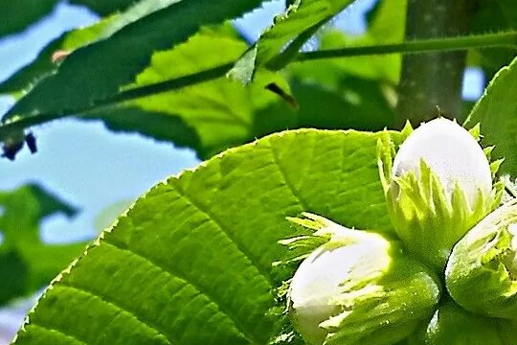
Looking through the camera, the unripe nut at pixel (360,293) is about 0.239 m away.
